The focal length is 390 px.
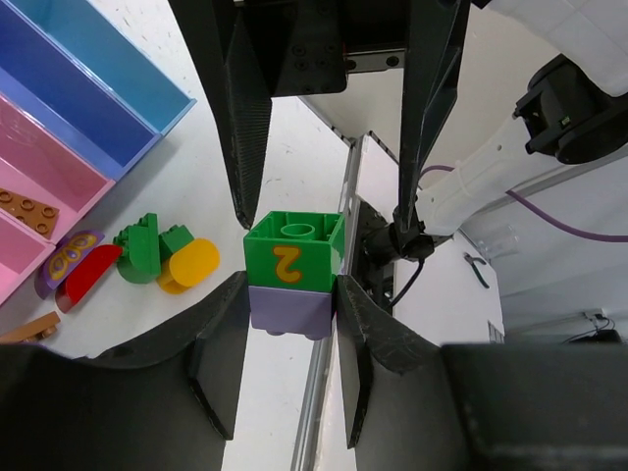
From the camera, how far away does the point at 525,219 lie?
1.019 m

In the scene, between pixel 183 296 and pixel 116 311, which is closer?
pixel 116 311

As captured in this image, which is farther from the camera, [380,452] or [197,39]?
[197,39]

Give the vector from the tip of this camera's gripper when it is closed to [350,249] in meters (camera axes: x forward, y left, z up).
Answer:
(0.490, -0.078, -0.001)

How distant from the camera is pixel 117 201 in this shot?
0.393 metres

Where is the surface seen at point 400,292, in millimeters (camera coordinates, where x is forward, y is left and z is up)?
(644, -157, -90)

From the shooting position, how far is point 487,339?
0.910m

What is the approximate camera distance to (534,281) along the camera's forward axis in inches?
47.51

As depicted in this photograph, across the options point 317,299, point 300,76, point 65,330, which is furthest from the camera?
point 65,330

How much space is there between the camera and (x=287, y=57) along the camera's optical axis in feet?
0.583

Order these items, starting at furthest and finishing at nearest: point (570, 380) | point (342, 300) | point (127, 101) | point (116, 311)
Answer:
point (127, 101) → point (116, 311) → point (342, 300) → point (570, 380)

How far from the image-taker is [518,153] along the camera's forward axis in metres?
0.415

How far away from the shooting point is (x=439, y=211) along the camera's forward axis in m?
0.529

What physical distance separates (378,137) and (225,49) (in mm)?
764

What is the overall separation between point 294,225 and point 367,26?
9.8 cm

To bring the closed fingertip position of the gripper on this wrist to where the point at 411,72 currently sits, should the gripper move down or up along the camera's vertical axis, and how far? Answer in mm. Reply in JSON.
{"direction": "up", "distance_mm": 73}

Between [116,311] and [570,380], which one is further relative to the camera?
[116,311]

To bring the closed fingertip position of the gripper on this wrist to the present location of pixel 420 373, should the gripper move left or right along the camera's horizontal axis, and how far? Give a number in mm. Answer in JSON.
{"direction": "right", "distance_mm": 18}

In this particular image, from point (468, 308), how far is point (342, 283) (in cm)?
86.3

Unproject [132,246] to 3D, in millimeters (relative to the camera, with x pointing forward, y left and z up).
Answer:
(355, 161, -7)

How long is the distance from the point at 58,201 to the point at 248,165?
0.900 feet

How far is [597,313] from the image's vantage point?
2.256 m

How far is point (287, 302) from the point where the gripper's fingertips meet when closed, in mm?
10

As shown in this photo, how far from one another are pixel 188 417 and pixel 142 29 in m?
0.566

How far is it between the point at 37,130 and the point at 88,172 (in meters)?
0.045

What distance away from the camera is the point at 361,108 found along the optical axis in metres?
0.818

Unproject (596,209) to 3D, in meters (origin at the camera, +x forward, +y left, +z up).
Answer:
(0.950, -0.722, 0.074)
